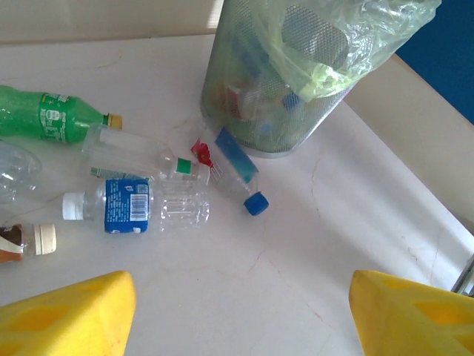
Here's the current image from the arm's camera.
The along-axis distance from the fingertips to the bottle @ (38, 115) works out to 10.8 in.
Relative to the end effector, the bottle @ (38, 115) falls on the left.
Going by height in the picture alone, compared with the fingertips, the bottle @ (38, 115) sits higher.
